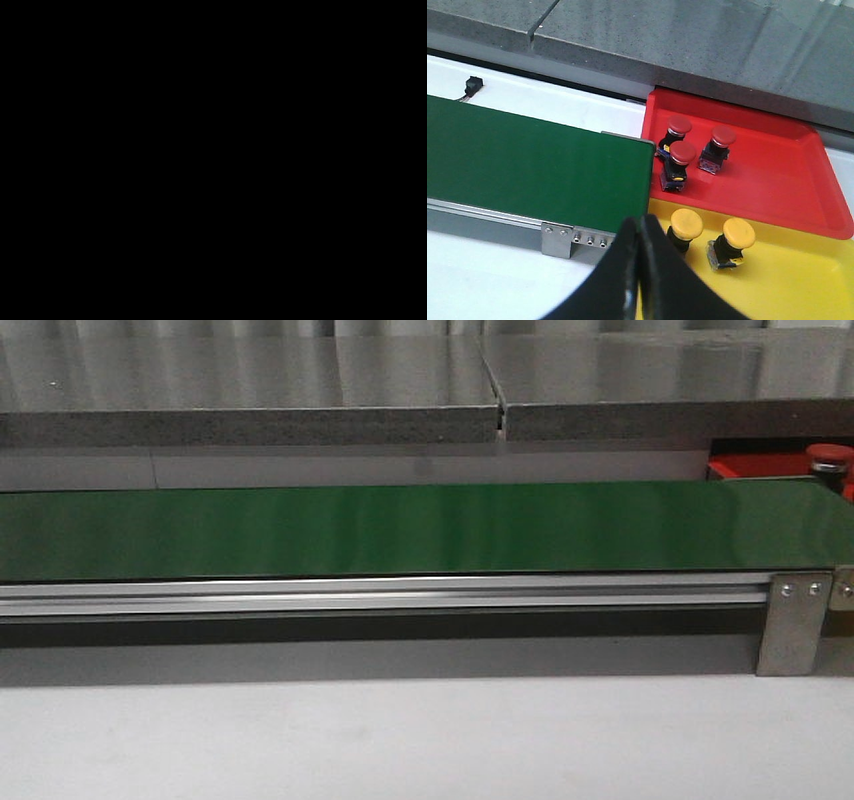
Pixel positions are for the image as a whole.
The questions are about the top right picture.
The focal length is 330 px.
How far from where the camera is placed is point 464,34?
21.99 inches

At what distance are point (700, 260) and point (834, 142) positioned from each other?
15.77 inches

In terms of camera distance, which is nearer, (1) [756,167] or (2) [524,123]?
(2) [524,123]

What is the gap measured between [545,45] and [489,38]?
3.69 inches

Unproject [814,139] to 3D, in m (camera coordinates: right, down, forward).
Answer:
(0.321, -0.023, 0.603)

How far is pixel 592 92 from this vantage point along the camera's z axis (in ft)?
2.06

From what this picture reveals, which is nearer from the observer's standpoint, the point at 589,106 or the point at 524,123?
the point at 524,123

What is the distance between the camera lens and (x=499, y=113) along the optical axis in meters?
0.44

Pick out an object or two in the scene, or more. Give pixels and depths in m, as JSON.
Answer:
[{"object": "yellow tray", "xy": [774, 288], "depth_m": 0.418}, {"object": "red tray", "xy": [774, 173], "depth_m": 0.564}]

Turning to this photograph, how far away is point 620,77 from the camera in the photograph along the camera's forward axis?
58.8 centimetres

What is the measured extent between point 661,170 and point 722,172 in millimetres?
105

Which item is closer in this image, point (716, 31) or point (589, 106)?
point (589, 106)

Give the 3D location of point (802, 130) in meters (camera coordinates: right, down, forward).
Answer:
(0.307, -0.041, 0.619)

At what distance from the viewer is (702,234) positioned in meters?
0.45

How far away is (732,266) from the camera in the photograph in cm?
40.3

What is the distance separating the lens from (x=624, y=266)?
8.2 centimetres

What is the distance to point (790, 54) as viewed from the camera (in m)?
0.69

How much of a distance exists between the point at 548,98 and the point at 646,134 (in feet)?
0.65
